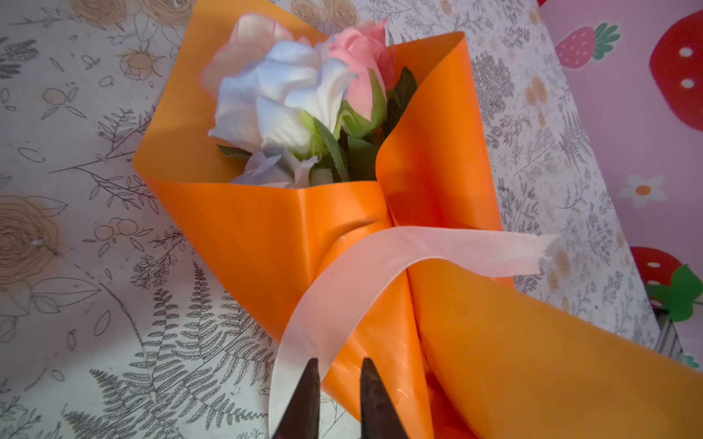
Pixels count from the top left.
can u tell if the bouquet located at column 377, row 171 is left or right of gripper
right
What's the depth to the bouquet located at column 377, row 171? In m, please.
approx. 0.162 metres
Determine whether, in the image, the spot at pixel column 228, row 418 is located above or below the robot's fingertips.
below
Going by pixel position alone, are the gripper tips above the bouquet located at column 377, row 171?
no
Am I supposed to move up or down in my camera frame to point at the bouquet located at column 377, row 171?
up
